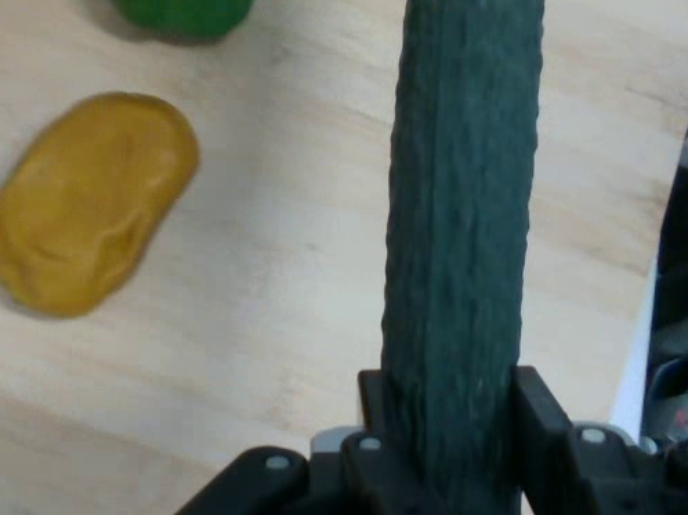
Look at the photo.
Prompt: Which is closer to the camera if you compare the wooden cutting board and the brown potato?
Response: The brown potato is closer to the camera.

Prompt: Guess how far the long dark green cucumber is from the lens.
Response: Roughly 17.6 centimetres from the viewpoint.

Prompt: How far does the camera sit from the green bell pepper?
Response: Roughly 33.8 centimetres.

